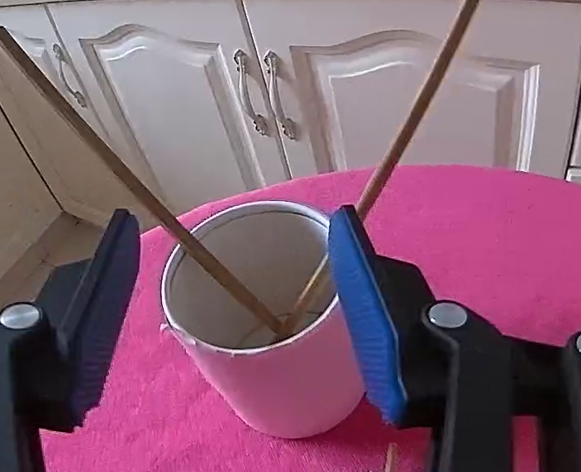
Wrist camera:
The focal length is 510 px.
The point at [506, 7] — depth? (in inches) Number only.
17
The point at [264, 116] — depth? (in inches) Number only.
28
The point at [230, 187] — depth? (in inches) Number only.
35
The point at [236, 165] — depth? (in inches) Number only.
33
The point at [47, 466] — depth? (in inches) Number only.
11
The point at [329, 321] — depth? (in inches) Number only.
8
